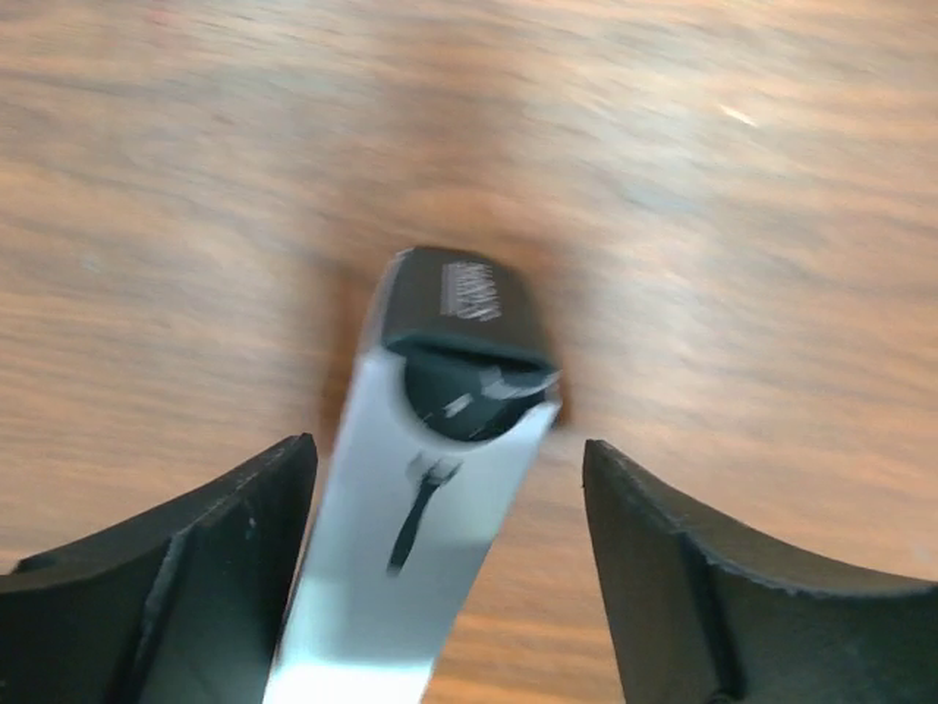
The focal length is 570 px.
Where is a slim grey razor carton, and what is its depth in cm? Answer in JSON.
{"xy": [455, 404], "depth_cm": 10.2}
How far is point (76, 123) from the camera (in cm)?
12.6
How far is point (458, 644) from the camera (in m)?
0.199
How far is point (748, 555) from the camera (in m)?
0.077
